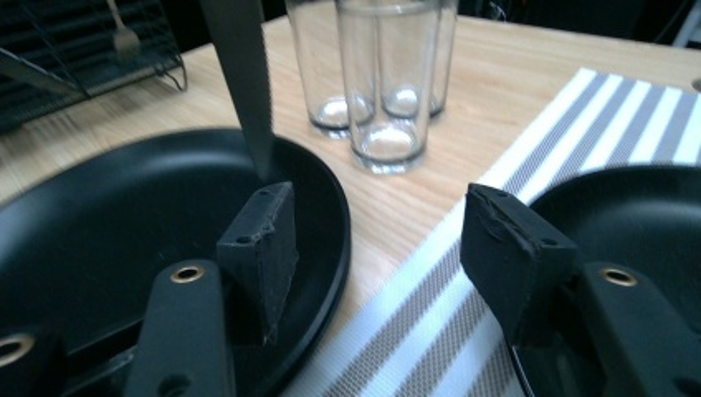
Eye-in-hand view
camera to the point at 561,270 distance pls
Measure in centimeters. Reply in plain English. The picture puts the point at 561,270 at a depth of 7.2 cm.
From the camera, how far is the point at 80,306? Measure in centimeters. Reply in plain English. The distance from the camera to the point at 80,306 is 17.8 cm.
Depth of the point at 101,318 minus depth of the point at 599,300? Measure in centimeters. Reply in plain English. From the camera, the point at 101,318 is more distant than the point at 599,300 by 11.1 cm.
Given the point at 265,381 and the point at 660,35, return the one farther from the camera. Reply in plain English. Between the point at 265,381 and the point at 660,35, the more distant from the lens is the point at 660,35.
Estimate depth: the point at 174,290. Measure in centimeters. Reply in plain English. The z-distance from the camera to the point at 174,290 is 6.4 cm.
